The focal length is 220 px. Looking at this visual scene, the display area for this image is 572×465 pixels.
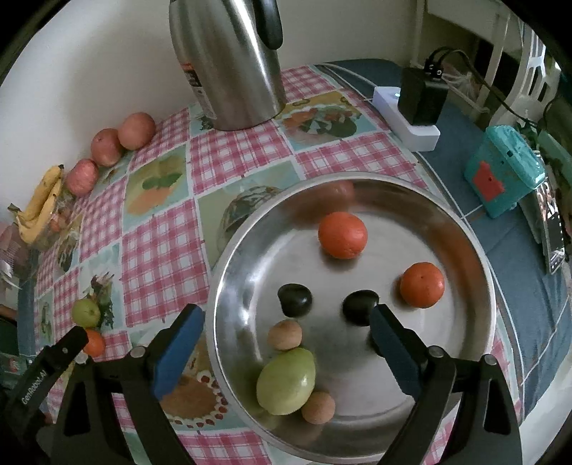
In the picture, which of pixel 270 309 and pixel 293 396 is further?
pixel 270 309

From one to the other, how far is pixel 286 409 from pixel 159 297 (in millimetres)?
164

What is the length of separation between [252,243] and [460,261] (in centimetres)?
18.2

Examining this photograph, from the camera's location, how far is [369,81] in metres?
0.265

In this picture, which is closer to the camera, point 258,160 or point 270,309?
point 270,309

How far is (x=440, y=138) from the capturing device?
0.724ft

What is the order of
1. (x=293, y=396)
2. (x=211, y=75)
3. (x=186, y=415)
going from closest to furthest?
(x=293, y=396) < (x=186, y=415) < (x=211, y=75)

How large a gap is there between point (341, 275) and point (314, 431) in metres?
0.132

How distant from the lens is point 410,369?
6.3 cm

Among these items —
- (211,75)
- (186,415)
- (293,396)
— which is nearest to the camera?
(293,396)

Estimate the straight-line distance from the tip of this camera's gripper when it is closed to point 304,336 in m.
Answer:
0.054

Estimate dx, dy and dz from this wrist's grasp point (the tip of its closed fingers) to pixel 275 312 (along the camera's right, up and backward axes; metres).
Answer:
(-0.009, -0.018, -0.046)

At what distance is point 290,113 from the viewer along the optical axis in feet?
0.880

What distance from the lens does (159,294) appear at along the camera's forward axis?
19.8cm

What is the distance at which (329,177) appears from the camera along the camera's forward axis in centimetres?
17.6

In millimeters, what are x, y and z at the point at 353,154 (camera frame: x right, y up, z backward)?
(77, 103, -224)

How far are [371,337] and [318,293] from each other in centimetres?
5.8

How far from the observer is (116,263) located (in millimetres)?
223

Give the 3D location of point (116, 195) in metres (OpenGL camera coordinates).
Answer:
(-0.271, 0.081, -0.269)

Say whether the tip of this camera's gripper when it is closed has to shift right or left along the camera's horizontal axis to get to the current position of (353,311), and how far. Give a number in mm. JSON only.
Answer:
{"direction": "right", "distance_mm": 49}

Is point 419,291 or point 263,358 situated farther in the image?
point 263,358

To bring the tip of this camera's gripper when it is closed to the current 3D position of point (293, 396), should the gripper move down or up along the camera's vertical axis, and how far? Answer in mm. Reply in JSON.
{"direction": "down", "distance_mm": 64}

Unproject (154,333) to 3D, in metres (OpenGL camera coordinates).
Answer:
(-0.134, -0.089, -0.183)

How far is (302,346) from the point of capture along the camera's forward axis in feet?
0.535

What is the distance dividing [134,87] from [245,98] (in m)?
0.253

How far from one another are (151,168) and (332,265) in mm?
291

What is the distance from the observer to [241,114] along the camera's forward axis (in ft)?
0.820
